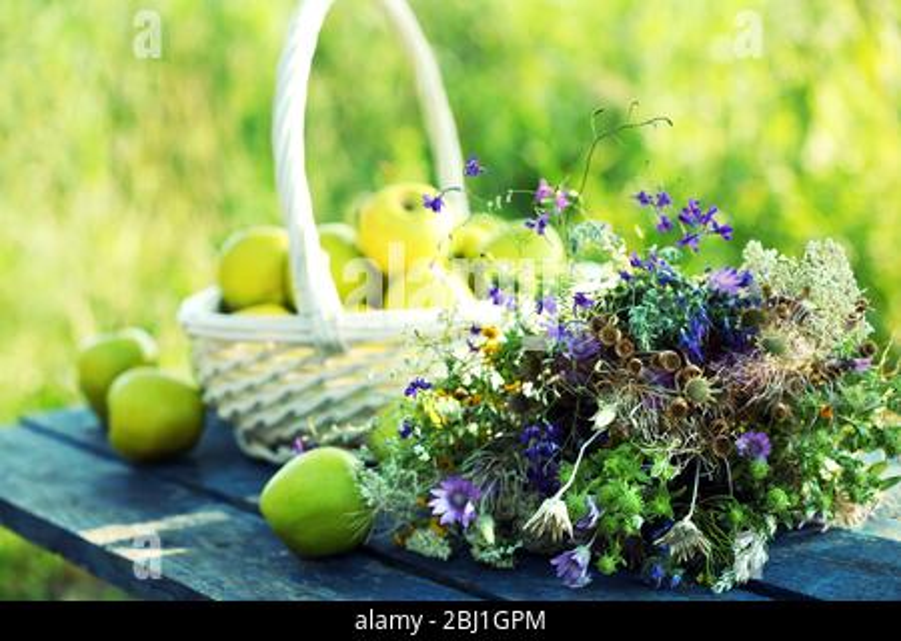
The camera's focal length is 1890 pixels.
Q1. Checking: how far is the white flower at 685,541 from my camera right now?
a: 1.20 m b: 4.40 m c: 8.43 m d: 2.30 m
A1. a

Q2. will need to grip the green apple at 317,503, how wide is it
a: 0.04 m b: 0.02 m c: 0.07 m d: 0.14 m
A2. c

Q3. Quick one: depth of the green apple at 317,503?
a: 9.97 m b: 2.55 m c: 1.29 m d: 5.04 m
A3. c

